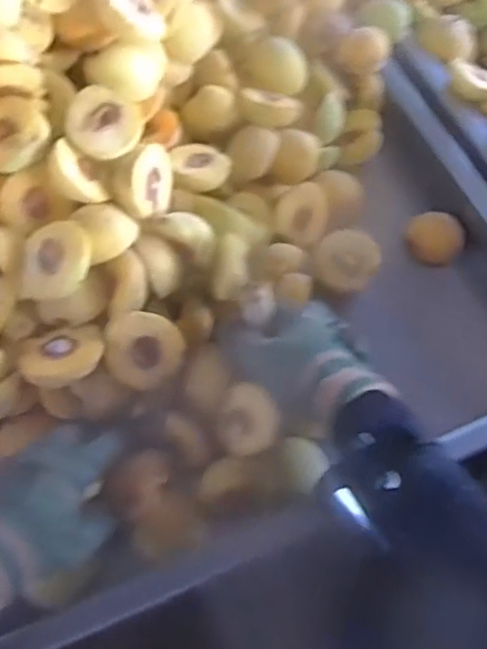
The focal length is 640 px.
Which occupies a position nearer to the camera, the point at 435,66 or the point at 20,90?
the point at 20,90

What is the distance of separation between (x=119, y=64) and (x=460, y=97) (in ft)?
1.21

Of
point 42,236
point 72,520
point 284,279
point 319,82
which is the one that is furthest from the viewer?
point 319,82

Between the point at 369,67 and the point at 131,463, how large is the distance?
19.65 inches

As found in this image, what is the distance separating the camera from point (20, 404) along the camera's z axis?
53.4 cm

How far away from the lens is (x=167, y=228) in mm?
529

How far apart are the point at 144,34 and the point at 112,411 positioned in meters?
0.32

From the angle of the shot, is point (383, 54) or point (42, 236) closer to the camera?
point (42, 236)

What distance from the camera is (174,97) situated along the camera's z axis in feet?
2.13

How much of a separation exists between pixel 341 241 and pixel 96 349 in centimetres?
25.2

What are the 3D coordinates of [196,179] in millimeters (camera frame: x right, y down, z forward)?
(-44, -136, 591)

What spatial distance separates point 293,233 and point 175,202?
12.8cm

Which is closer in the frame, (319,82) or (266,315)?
(266,315)

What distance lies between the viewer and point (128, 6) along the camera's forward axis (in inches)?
20.11

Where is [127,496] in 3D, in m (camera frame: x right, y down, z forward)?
(-0.087, 0.128, 0.493)

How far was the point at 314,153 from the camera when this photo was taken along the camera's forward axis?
24.98 inches

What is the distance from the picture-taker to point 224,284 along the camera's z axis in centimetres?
54.3

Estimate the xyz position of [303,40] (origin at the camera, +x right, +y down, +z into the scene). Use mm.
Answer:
(70, -329, 713)

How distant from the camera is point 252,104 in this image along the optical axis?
627 mm

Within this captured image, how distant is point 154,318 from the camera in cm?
51.2

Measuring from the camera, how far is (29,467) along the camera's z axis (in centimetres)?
43.9

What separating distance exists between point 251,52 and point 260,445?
1.382 feet

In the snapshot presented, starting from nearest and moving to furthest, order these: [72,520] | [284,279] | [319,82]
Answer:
[72,520]
[284,279]
[319,82]
